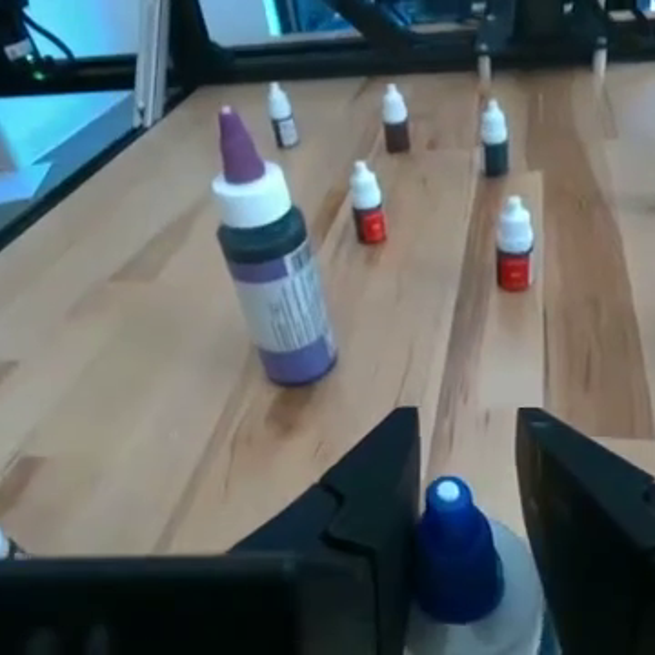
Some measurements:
In the gripper's frame of reference, is the blue-capped bottle near column 477, row 608 up or down from the jaws' axis, and how much (mm)? Use signs: + is down.
Answer: +10
Need depth of the blue-capped bottle near column 477, row 608 from the camera. [mm]
Answer: 83
